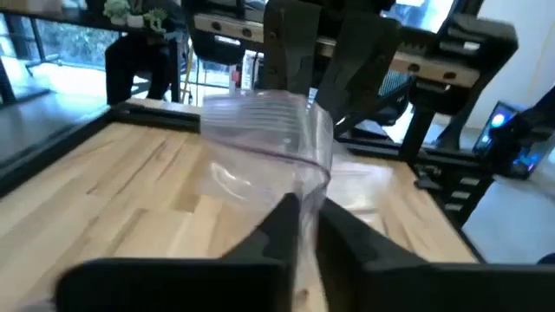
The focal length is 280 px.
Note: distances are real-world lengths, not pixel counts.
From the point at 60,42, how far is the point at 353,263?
441.4 cm

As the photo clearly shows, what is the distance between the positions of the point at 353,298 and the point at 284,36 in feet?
0.42

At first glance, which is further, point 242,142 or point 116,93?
point 116,93

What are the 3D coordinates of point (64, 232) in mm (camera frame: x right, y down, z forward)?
(-293, 101, 378)

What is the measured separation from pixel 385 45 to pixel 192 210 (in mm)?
391

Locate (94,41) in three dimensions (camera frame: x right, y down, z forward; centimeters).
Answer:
(-218.5, -138.4, 326.7)

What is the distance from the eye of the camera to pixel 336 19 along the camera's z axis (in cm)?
15.5

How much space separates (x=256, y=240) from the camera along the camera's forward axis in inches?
2.64

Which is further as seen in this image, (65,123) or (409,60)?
(65,123)

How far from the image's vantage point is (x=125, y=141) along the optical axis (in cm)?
61.2

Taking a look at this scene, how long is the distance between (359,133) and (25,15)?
2.19m

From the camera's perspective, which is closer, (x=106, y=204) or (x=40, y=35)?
(x=106, y=204)

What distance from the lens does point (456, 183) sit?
2.362 ft

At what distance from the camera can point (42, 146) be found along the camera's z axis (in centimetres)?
51.7

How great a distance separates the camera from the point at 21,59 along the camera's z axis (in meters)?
3.42

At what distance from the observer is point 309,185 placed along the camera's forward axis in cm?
11.4

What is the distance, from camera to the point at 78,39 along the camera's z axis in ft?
10.76

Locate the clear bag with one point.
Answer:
[269,147]
